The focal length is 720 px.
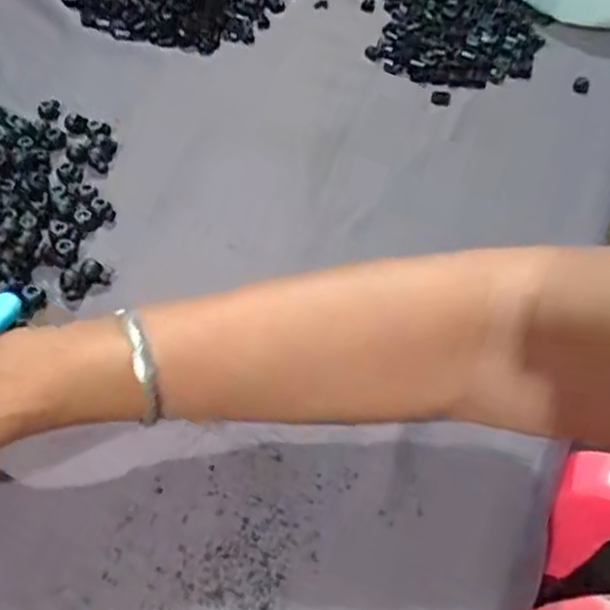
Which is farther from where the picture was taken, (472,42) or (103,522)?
(472,42)

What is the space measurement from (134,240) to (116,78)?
0.181m

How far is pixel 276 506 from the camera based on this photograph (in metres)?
0.369

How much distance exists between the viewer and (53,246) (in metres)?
0.465

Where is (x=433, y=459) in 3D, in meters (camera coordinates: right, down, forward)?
(0.069, 0.084, 0.399)

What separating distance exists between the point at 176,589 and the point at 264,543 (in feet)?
0.160

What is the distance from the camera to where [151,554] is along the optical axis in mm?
342

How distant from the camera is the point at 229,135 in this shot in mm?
717

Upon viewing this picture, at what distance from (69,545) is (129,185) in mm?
481

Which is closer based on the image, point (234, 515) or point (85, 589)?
point (85, 589)

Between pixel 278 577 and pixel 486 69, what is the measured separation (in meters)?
0.498

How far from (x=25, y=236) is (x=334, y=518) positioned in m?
0.267

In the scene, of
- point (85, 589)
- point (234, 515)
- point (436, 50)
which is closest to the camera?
point (85, 589)

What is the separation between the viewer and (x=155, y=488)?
0.365m

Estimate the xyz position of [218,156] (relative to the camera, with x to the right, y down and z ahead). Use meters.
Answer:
(-0.090, -0.152, 0.736)

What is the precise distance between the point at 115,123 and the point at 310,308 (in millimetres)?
475

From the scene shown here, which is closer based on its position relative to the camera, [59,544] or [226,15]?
[59,544]

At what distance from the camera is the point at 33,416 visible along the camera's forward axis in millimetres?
303

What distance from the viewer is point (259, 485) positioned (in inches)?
14.75

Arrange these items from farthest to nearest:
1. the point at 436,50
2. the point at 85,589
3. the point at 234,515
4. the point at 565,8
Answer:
the point at 565,8, the point at 436,50, the point at 234,515, the point at 85,589

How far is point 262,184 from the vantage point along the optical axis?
0.754 meters

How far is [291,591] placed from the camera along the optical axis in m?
0.340

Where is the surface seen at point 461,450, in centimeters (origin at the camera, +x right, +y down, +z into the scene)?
(8.4, 8.0, 40.3)
